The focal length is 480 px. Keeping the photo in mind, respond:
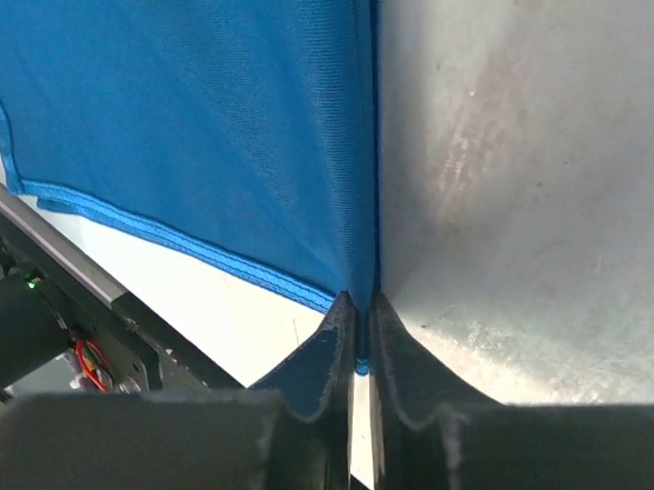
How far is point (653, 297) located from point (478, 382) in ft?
0.196

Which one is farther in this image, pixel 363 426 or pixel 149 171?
pixel 149 171

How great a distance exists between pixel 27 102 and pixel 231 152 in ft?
0.477

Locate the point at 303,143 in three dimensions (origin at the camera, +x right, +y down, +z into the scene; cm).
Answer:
(-0.7, -2.9, 13.9)

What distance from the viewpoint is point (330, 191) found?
13.8cm

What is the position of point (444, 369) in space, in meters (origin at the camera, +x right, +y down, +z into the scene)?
(0.022, 0.023, 0.087)

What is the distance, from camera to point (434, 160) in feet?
0.387

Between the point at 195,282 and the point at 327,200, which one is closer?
the point at 327,200

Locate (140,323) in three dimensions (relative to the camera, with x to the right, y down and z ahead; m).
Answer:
(-0.107, 0.046, 0.286)

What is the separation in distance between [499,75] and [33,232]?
1.039 feet

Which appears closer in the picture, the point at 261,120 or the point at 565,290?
the point at 565,290

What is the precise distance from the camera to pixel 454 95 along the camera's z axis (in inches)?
4.21

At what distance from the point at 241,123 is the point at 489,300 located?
0.091 m

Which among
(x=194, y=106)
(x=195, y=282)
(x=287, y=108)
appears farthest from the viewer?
(x=195, y=282)

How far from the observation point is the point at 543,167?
101 millimetres

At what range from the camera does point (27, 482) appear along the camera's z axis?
3.1 cm

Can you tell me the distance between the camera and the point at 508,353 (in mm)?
131

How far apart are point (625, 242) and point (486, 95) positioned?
0.044m

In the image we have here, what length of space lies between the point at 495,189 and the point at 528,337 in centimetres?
4.2

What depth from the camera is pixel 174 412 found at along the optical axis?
0.034 metres

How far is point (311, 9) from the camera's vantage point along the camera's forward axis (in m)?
0.113

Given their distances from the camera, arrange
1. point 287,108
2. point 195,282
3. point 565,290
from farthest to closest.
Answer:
1. point 195,282
2. point 287,108
3. point 565,290

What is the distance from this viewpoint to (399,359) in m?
0.092
